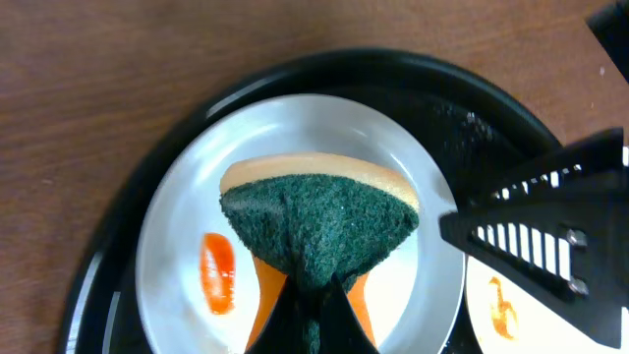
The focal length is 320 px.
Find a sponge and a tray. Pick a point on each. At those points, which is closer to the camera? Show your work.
Sponge: pixel (321, 207), depth ≈ 9.3 cm
Tray: pixel (479, 133), depth ≈ 24.0 cm
Comparison: 9.3 < 24.0
Closer: sponge
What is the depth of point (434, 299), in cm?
20.3
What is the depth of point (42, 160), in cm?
17.9
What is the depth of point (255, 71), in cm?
21.4
